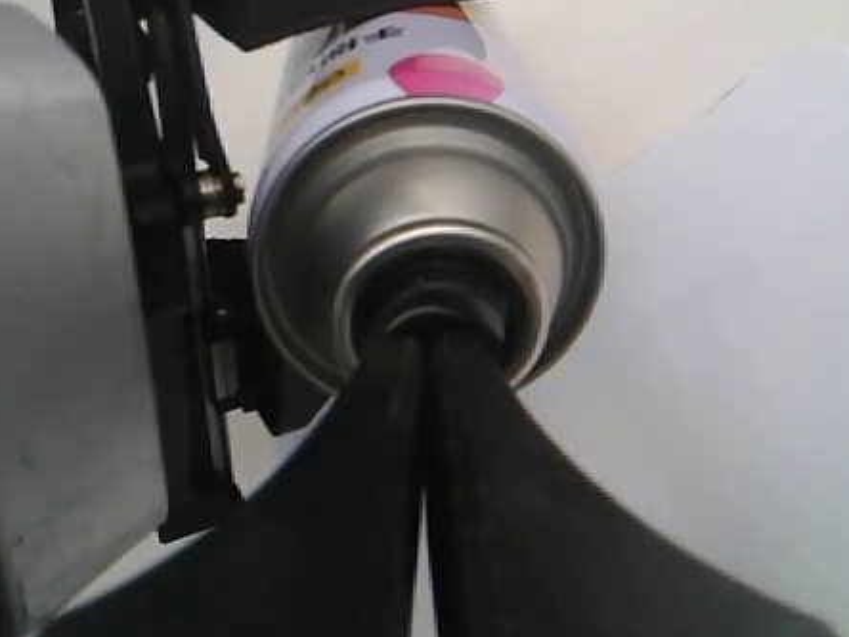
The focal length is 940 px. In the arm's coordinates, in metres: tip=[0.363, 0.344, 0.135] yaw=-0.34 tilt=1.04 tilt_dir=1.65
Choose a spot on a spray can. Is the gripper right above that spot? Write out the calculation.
Spray can: pixel (433, 197)
Where the gripper would land: (750, 602)
Offset right in the picture: about 0.005 m, ignoring height (the point only appears left of the landing spot because of the viewpoint)
Offset up in the picture: about 0.035 m
Picture right, in the arm's axes = (cos(yaw), sin(yaw)) = (cos(-0.34), sin(-0.34)) = (0.943, -0.333)
Picture up, in the arm's axes = (-sin(yaw), cos(yaw)) = (0.333, 0.943)
Move = offset right * picture right + offset up * picture up = 0.005 * (0.943, -0.333) + 0.035 * (0.333, 0.943) = (0.016, 0.031) m
Target = tip + move = (0.363, 0.344) + (0.016, 0.031) = (0.379, 0.375) m
Length of the move = sqrt(0.016^2 + 0.031^2) = 0.035 m
Lined up (within 0.02 m)? 0.035 >= 0.02, so no
